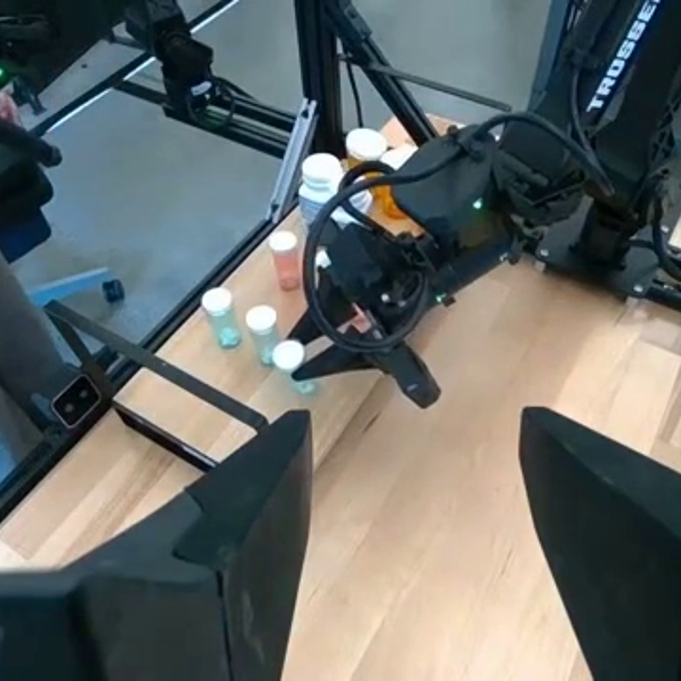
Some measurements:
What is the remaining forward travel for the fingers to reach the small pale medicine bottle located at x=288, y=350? 37.4 centimetres
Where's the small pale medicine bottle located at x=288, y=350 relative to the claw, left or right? Left
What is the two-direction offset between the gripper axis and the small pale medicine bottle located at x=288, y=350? 7.5 centimetres to the left, 13.2 centimetres down
